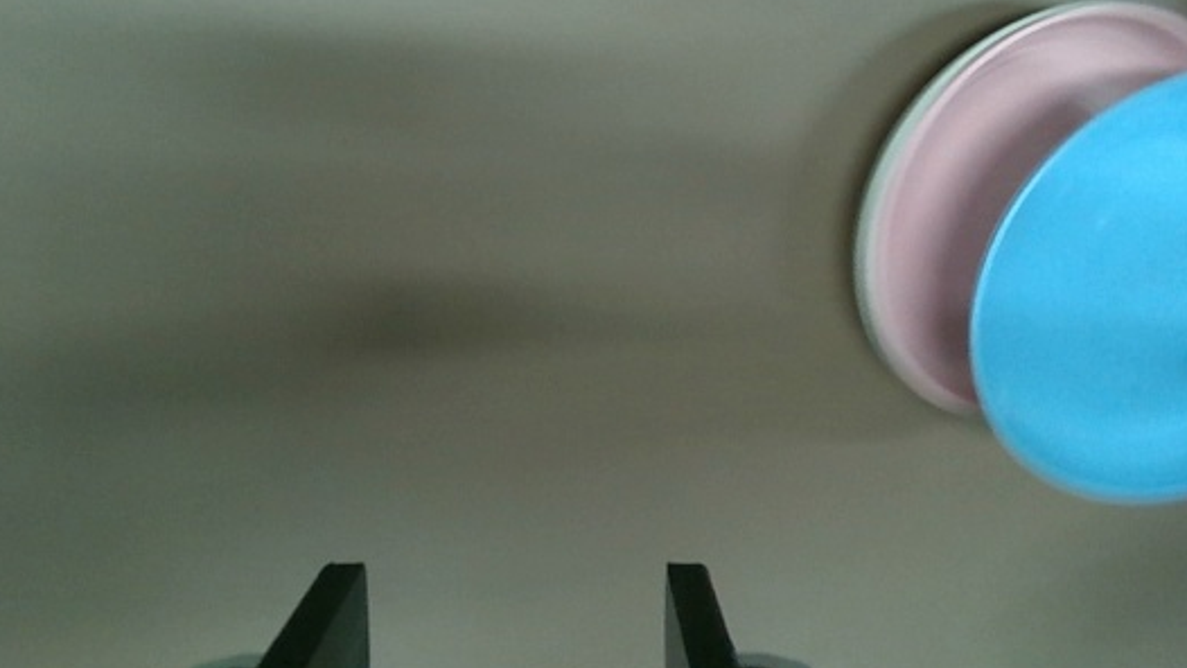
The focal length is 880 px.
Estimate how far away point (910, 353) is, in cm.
42.2
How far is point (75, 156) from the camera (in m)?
0.317
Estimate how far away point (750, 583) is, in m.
0.479
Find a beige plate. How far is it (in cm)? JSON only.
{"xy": [869, 256], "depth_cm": 40.3}
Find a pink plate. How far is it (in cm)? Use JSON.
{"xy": [955, 222], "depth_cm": 41.4}
